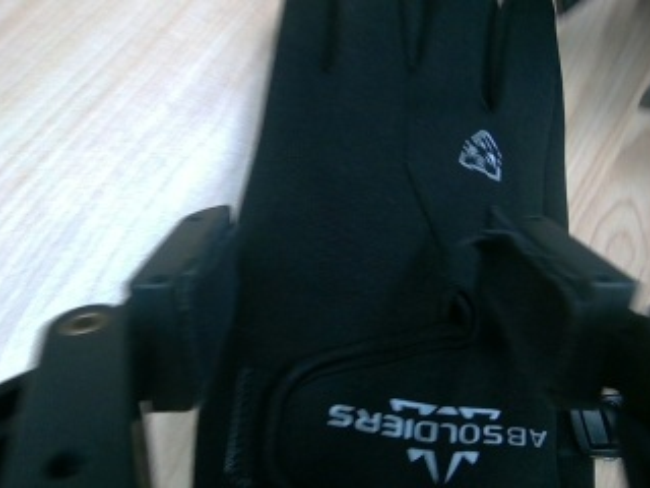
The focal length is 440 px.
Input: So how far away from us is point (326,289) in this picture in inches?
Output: approximately 3.9 inches
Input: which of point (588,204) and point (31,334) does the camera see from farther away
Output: point (588,204)
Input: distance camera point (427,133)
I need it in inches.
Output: approximately 4.8 inches
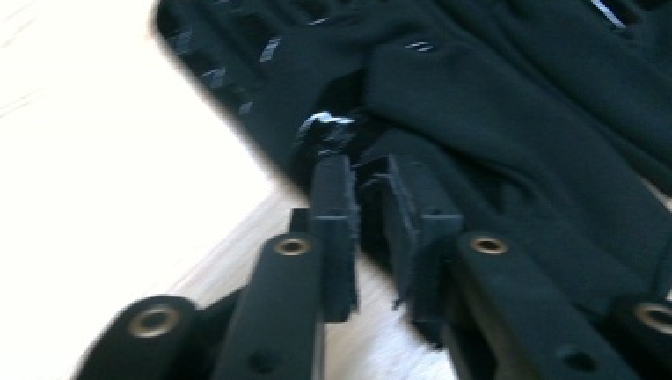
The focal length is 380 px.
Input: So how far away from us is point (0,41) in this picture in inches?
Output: approximately 5.3 inches
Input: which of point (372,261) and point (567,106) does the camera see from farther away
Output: point (567,106)
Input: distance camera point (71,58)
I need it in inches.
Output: approximately 5.3 inches
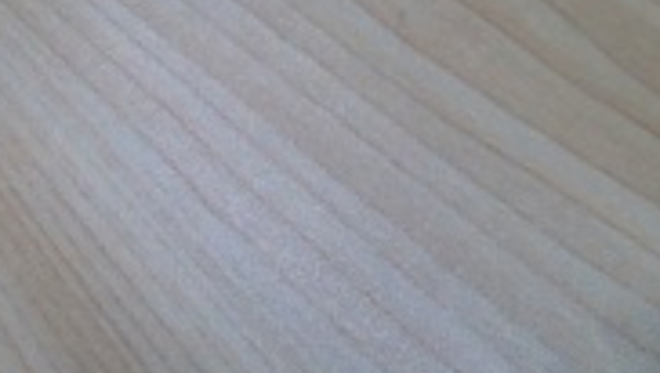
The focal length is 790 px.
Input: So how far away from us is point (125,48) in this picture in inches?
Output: approximately 5.0 inches
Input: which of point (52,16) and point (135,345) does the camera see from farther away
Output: point (52,16)
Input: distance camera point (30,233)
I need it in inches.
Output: approximately 4.2 inches
